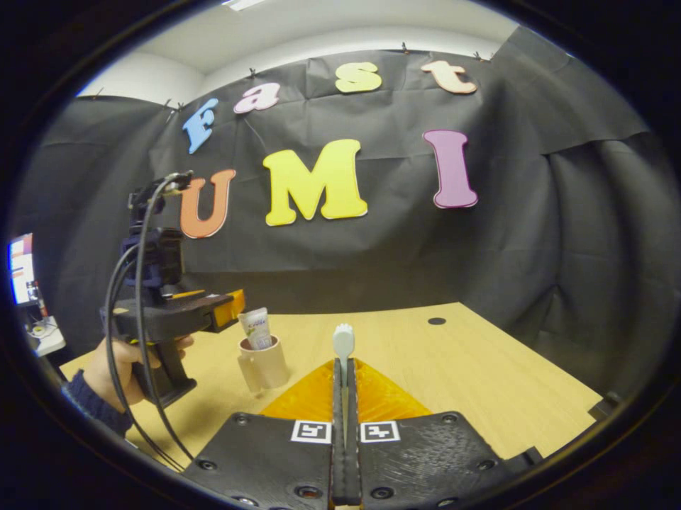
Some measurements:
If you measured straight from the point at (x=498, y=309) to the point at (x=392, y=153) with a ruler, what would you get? 72.2 cm.
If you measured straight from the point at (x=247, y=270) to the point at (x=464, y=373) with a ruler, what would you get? 76.2 cm.
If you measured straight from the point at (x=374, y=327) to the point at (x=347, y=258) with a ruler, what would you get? 26.0 cm.
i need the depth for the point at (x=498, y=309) 64.8 cm.
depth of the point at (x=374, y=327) 61.5 cm.
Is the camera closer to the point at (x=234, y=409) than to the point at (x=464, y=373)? Yes.
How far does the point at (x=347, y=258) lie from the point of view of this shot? 73.0 cm.
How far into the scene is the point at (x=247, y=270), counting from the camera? 78.8 cm.
